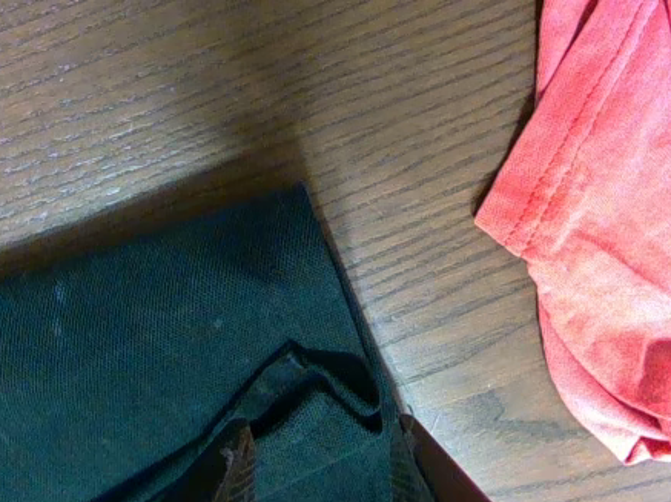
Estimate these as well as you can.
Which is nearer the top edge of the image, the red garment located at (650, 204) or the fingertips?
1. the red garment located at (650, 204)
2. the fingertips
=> 1. the red garment located at (650, 204)
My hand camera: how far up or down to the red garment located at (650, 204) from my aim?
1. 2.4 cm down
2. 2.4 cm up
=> 2. 2.4 cm up
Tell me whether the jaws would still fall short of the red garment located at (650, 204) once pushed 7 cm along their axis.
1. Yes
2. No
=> 1. Yes
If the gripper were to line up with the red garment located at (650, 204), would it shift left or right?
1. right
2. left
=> 1. right
